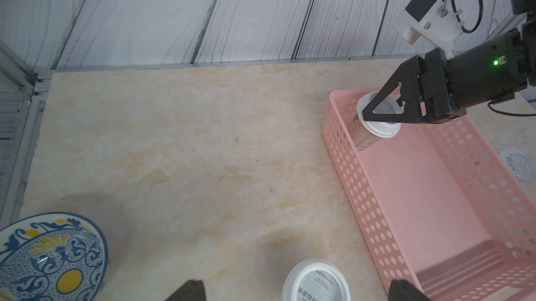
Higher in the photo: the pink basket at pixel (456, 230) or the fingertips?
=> In the photo, the pink basket at pixel (456, 230) appears higher than the fingertips.
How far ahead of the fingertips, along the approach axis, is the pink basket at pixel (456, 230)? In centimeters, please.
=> Around 19.8 cm forward.
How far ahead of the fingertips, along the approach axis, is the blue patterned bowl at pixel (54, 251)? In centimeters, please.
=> Around 10.0 cm forward.
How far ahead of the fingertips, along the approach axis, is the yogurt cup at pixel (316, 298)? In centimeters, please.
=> Around 6.6 cm forward.
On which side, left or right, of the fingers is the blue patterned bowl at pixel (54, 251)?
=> My answer: left.
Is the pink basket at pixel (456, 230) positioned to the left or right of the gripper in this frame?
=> I'd say right.
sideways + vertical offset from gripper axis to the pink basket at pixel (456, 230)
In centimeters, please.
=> The alignment correction needed for the pink basket at pixel (456, 230) in the gripper frame is 28.5 cm to the right and 15.0 cm down.
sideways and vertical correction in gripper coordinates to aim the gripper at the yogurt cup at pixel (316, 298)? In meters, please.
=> In the gripper's own frame, pointing the fingers straight at the yogurt cup at pixel (316, 298) calls for a shift of 0.027 m to the right and 0.115 m down.
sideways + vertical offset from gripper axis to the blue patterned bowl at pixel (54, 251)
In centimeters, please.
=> It's 26.7 cm to the left and 8.9 cm down.
